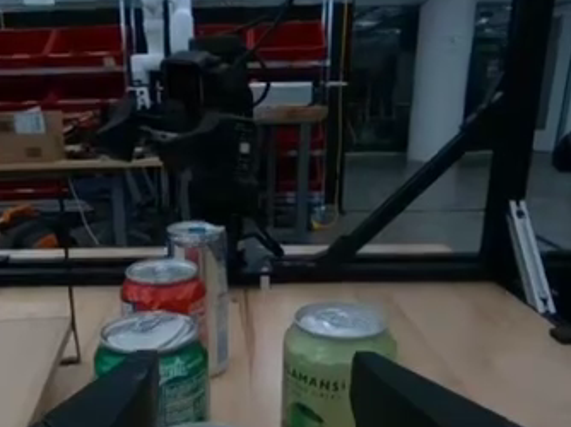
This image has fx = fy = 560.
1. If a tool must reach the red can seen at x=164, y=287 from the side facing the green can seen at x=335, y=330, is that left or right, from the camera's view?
right
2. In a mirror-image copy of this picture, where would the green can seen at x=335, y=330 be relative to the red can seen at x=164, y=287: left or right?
left
